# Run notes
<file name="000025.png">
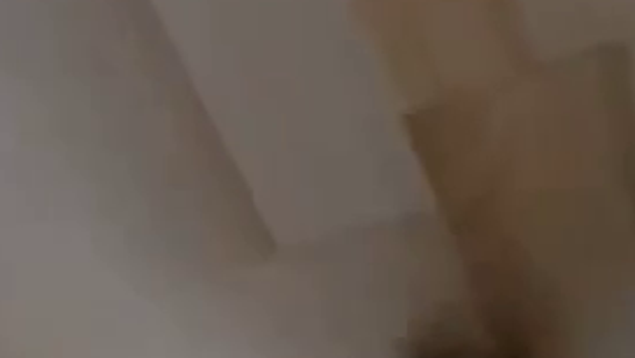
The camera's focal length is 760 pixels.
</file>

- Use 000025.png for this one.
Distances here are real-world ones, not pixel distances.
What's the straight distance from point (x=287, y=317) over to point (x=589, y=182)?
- The distance is about 1.6 inches.
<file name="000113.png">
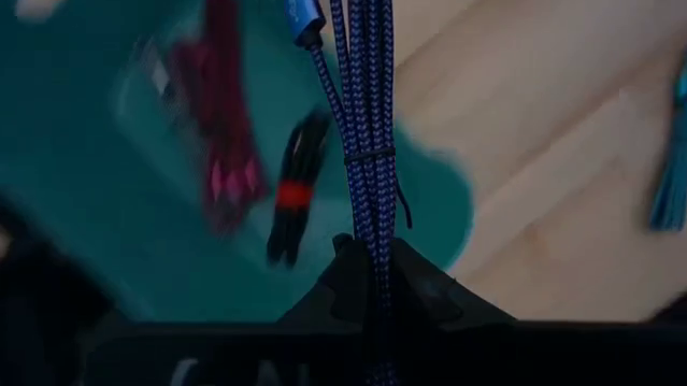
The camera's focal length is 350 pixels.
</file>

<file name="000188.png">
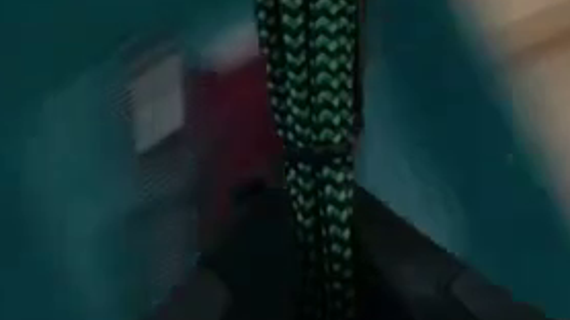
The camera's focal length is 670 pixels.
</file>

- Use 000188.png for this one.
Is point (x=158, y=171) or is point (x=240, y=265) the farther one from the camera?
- I think point (x=158, y=171).
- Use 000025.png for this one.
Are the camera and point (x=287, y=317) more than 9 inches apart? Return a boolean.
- false
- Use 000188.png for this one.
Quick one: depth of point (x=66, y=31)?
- It's about 9.1 inches away.
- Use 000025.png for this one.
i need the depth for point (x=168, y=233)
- Roughly 3.8 inches.
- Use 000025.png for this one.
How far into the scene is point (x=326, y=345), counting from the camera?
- It's 3.8 inches away.
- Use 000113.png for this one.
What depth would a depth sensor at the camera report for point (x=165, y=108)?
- Maybe 11.3 inches.
